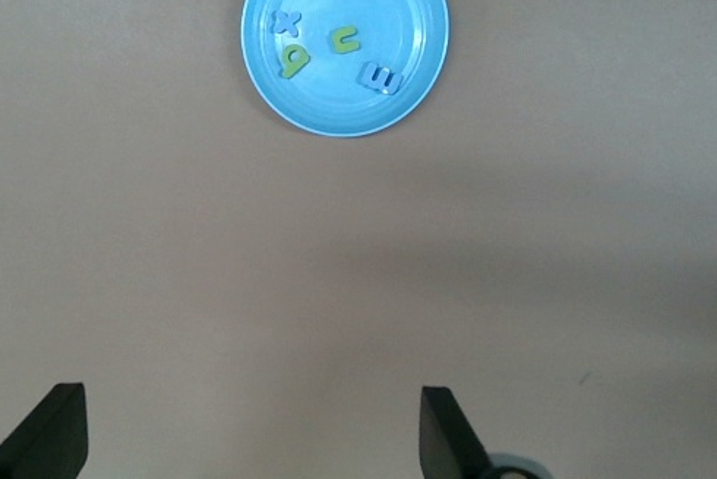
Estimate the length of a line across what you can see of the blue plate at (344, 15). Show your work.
True span ≈ 19.9 cm
Edges: (242, 29), (448, 29)
Span in the image = 448 - 242 = 206 px
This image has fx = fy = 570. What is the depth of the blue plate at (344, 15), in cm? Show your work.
Distance = focal length × true span / span in the image = 570 × 19.9 / 206 = 55.1 cm
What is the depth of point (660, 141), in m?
0.584
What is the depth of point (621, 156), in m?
0.588
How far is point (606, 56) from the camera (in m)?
0.567
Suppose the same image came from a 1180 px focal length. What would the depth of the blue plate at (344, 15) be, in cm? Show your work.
Distance = focal length × true span / span in the image = 1180 × 19.9 / 206 = 114.0 cm
